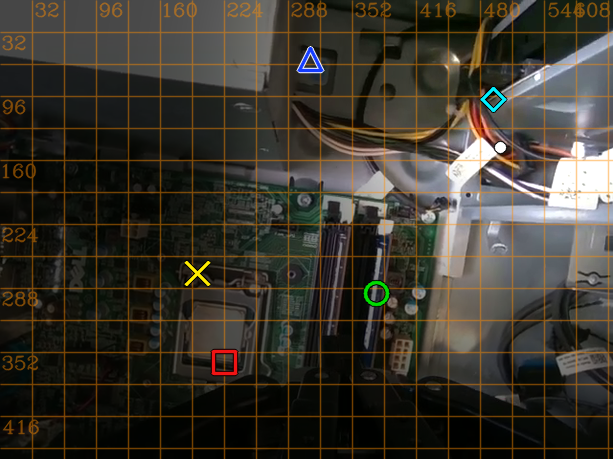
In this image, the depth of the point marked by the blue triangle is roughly two hundred twenty millimetres.
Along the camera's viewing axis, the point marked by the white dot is two hundred one millimetres out.
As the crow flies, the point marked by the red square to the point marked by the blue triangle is one hundred eighty-four millimetres.
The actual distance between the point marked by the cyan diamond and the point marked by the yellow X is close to one hundred seventy-five millimetres.
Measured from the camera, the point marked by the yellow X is two hundred fourteen millimetres away.
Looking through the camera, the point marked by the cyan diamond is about one hundred seventy-three millimetres away.
